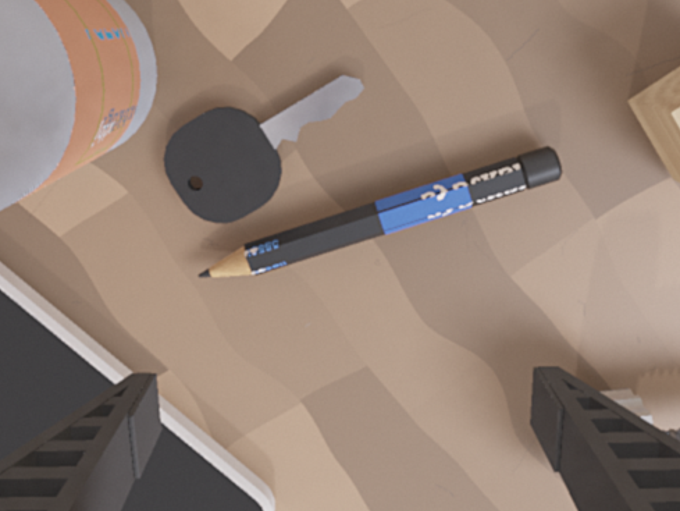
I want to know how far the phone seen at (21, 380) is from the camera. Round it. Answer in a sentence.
The camera sees the phone seen at (21, 380) at a depth of 19 cm.
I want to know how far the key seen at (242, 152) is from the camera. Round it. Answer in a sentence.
The camera sees the key seen at (242, 152) at a depth of 18 cm.
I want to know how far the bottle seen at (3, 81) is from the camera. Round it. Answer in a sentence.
The camera sees the bottle seen at (3, 81) at a depth of 11 cm.
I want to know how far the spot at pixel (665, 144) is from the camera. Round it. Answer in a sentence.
The camera sees the spot at pixel (665, 144) at a depth of 17 cm.
